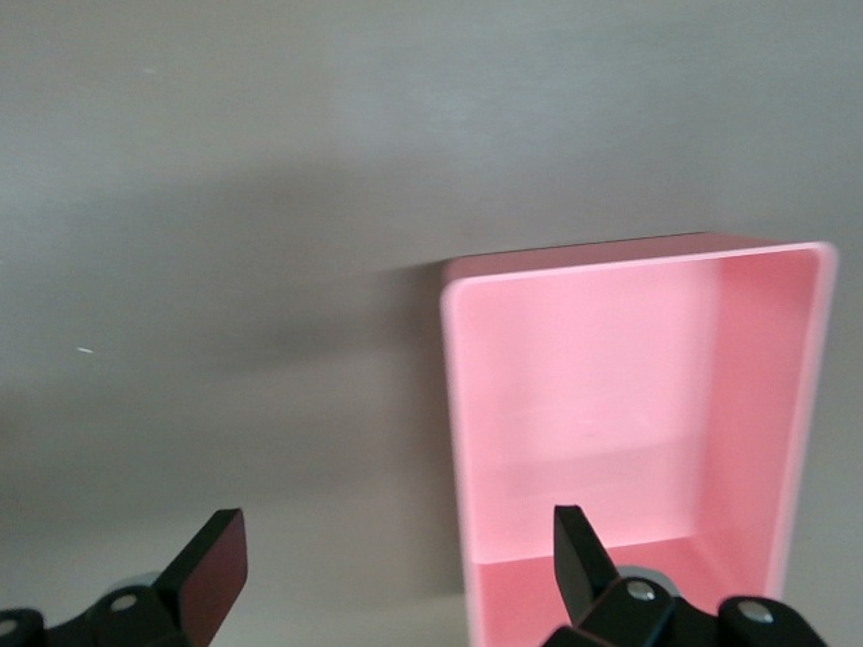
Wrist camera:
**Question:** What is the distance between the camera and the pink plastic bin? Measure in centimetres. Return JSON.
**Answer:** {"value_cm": 45.2}

